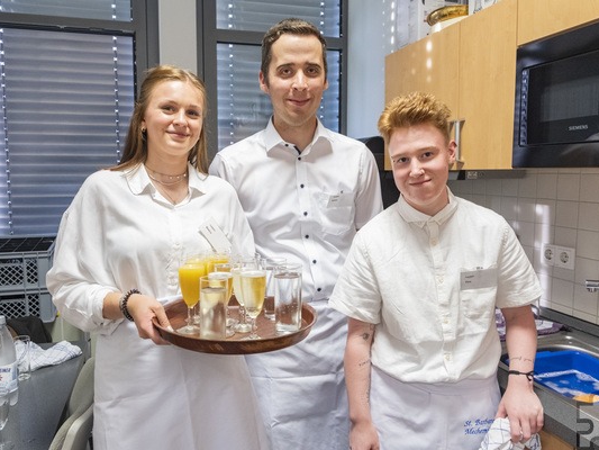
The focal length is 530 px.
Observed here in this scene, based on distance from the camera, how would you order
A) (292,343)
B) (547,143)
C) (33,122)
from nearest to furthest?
(292,343) → (547,143) → (33,122)

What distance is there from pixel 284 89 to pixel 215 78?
1.85m

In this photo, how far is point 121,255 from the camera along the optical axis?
133cm

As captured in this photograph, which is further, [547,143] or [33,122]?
[33,122]

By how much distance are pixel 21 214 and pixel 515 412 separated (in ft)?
9.72

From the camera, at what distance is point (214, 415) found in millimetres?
1392

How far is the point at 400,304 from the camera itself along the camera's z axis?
4.40 ft

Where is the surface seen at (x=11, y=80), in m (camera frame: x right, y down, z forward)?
(-1.71, -0.86, 3.13)

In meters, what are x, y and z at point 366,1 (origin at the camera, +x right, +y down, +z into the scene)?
(0.43, -1.41, 3.35)

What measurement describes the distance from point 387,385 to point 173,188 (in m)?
0.79

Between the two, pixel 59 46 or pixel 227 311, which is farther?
pixel 59 46

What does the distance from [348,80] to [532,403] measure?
280cm

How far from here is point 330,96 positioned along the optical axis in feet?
12.4

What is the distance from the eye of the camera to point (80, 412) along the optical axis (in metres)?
1.51

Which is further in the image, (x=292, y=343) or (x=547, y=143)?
(x=547, y=143)

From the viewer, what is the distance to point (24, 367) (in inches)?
74.0

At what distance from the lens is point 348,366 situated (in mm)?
1398

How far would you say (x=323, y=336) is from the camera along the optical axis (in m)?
1.75

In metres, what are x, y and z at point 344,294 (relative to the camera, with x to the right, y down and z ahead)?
(0.12, 0.18, 1.40)

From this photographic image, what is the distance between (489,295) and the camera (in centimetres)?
134

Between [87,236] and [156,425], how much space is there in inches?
20.1

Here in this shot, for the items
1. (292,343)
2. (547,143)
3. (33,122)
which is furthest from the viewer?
(33,122)

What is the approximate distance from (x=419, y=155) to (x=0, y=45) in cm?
287
